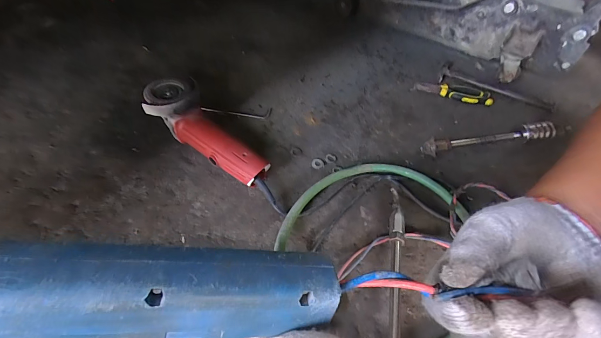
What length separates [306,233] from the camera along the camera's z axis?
0.50 m

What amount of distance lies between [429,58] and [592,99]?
45.4 centimetres

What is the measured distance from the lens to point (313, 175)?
58.9 centimetres

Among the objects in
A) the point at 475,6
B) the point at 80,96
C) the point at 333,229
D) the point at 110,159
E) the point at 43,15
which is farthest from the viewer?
the point at 43,15

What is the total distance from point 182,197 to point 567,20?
3.344ft

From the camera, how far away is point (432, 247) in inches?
19.75

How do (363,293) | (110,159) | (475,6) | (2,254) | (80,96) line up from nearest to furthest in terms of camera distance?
(2,254), (363,293), (110,159), (80,96), (475,6)

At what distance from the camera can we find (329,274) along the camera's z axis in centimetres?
16.3

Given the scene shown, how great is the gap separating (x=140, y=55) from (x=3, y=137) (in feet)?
1.29

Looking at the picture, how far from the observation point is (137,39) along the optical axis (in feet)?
3.00

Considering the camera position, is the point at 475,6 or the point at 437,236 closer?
the point at 437,236

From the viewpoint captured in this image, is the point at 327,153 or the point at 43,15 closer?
the point at 327,153

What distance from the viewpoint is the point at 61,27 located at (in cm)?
99.2

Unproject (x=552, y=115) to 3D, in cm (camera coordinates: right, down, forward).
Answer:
(66.4, -14.0, 79.1)

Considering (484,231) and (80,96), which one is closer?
(484,231)

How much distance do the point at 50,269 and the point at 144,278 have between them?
3.6 cm

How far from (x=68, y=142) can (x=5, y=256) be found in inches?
23.81

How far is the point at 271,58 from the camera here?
0.88 metres

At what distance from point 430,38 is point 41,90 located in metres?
1.09

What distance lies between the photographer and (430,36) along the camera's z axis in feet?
3.18

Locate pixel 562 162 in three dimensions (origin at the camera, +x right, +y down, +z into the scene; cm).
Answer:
(23.5, -0.6, 26.9)

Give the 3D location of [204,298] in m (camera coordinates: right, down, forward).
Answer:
(-0.044, 0.059, 0.137)

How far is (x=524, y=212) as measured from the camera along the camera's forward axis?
19.9 centimetres
